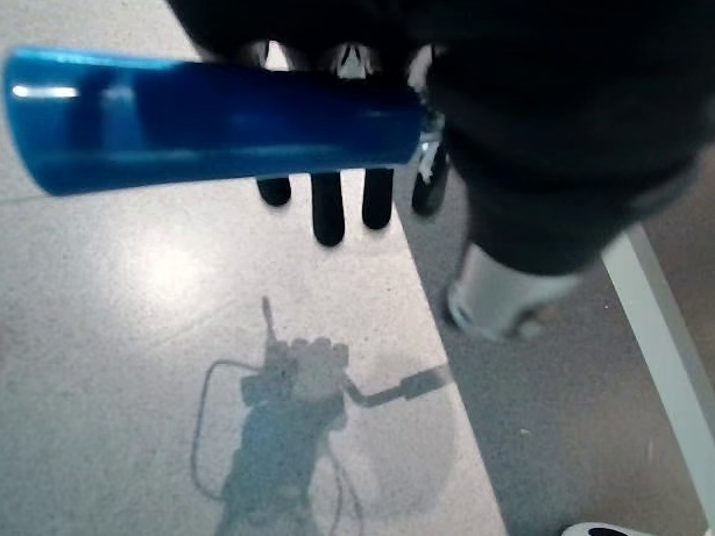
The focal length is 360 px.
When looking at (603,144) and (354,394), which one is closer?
(603,144)

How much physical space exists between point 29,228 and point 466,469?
1.631 feet

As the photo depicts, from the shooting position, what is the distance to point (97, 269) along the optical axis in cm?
35.6

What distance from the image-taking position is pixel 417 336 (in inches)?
16.49

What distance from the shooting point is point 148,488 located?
30.6 centimetres

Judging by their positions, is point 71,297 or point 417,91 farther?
point 71,297

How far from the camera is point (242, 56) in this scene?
0.300 ft

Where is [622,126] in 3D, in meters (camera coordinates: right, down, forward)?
(0.048, -0.026, 0.066)

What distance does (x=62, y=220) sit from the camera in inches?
14.30

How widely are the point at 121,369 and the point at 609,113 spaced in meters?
0.390

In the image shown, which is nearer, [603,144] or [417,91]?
[603,144]

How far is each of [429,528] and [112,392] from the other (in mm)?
329

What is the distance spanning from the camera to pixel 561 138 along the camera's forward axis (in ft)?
0.236

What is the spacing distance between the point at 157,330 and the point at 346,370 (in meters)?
0.188

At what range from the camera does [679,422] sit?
30.7 cm

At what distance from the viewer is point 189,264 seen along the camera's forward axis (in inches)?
14.96

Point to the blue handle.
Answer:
(210, 120)

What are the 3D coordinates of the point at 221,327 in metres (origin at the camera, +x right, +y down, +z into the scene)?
(-0.136, 0.060, 0.367)
